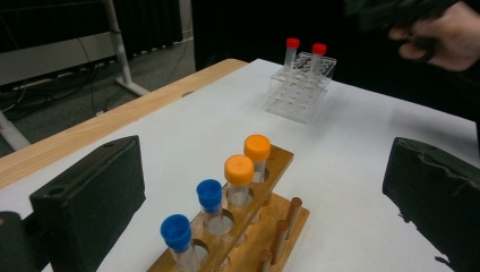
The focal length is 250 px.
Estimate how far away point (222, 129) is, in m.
0.418
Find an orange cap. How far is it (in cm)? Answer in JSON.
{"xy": [239, 163], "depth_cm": 17.5}
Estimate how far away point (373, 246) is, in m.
0.263
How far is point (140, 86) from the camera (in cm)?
177.7
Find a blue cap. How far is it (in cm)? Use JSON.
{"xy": [176, 230], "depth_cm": 13.6}
